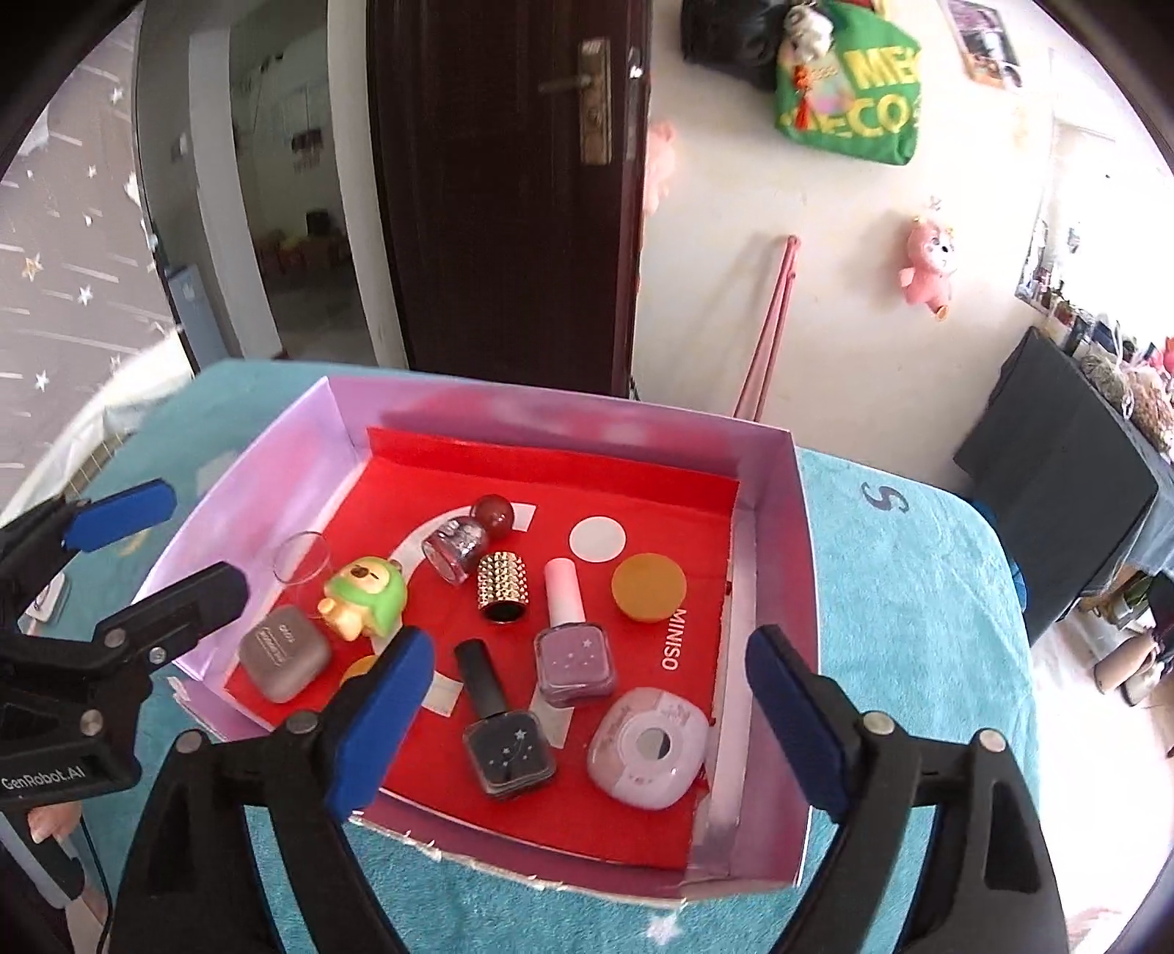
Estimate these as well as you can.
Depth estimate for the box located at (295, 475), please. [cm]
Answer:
26.0
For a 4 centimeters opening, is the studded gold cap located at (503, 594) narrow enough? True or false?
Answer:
True
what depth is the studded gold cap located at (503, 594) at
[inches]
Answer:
8.2
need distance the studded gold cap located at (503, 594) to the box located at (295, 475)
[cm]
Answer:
18.0
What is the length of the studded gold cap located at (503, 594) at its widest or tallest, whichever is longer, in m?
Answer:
0.036
